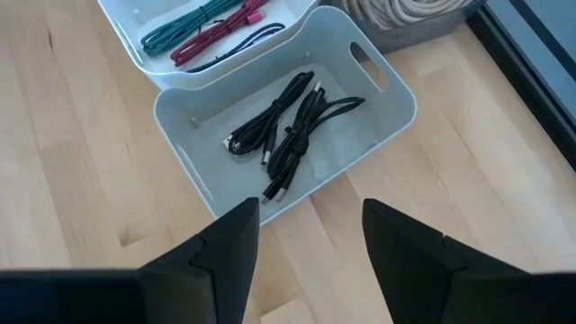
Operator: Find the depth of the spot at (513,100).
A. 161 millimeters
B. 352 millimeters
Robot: B
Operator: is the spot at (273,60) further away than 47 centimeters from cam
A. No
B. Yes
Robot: A
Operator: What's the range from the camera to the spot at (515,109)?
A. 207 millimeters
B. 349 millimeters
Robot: B
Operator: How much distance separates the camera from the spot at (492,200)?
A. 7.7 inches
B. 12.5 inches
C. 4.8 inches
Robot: B
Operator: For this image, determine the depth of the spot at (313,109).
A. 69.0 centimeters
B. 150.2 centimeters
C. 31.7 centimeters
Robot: C
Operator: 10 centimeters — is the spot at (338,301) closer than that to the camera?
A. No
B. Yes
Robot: A
